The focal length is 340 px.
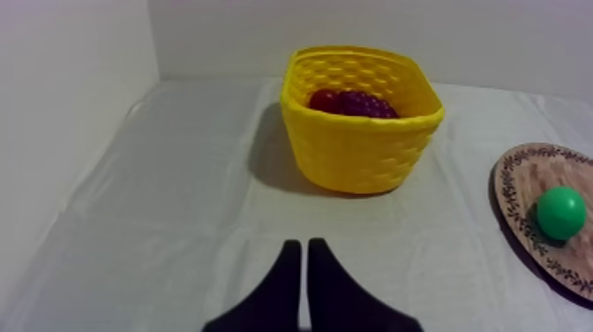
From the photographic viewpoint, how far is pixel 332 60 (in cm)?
52.8

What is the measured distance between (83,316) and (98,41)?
42.3cm

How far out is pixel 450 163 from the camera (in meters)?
0.455

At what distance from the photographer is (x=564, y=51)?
592mm

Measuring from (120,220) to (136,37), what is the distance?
39.5 centimetres

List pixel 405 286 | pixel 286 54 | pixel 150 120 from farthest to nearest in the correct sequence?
1. pixel 286 54
2. pixel 150 120
3. pixel 405 286

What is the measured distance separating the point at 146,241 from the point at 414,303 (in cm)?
29.9

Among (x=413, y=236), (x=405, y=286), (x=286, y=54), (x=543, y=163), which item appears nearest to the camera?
(x=405, y=286)

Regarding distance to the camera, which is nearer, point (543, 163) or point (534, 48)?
point (543, 163)

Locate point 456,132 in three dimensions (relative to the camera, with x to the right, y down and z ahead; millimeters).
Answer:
(266, -60, 521)

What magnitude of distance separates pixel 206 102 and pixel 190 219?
0.301 m

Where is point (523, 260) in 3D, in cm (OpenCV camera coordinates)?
(25.5, 10.2, 31.1)

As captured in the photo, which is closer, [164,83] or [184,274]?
[184,274]

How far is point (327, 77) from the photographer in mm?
541

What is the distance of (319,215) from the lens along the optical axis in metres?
0.388

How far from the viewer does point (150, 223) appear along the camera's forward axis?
38.9 cm

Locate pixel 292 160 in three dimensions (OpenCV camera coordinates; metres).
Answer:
(-0.005, -0.012, 0.466)

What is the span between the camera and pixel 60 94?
39.3cm

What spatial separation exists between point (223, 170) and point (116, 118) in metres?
0.268

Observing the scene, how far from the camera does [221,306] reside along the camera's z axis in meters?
0.298

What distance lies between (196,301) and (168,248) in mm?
81

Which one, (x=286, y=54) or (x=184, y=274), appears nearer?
(x=184, y=274)

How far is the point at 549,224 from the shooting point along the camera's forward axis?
0.316 m
